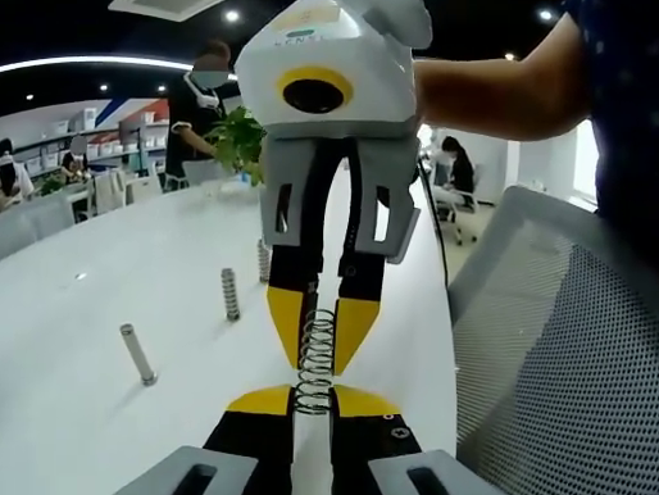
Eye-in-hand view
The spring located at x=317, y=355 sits 5.6 inches from the camera.
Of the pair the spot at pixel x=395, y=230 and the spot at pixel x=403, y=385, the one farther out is the spot at pixel x=403, y=385.
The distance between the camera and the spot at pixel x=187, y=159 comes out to 53.7 inches.
